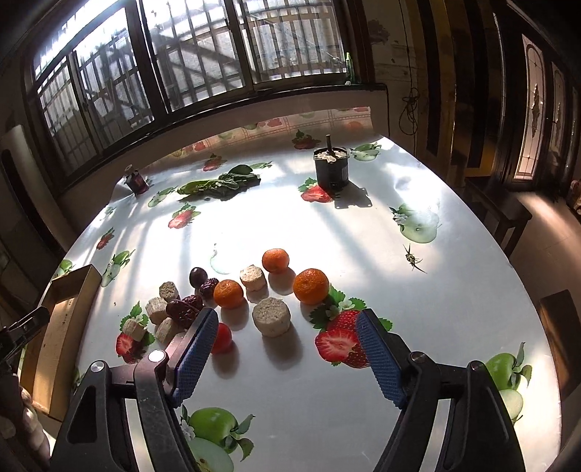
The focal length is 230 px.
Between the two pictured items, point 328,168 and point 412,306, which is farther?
point 328,168

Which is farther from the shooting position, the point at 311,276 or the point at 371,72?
the point at 371,72

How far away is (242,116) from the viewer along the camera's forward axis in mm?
1115

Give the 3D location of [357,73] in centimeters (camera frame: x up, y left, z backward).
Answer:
(93.1, -37.9, -99.2)

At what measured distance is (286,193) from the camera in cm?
39.9

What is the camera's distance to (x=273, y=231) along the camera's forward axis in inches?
12.66

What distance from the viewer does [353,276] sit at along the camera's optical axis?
0.239m

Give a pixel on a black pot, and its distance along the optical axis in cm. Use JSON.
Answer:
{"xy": [332, 170], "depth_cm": 35.8}

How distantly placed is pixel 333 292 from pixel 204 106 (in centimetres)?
140.3

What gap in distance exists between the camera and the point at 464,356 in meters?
0.137

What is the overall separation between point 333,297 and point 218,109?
1243mm

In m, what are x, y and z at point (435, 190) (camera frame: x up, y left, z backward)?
(0.070, -0.214, -0.279)

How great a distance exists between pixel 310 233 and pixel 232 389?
0.701 ft

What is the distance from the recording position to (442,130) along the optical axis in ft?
3.068

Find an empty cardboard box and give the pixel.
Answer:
[67,302]

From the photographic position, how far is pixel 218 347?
18.4 cm

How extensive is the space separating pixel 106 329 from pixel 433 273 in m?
0.445

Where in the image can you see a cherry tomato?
[221, 338]

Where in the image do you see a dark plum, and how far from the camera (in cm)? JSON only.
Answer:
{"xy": [197, 276], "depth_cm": 25.4}

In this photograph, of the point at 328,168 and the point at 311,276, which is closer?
the point at 311,276

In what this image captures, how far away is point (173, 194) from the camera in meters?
0.515
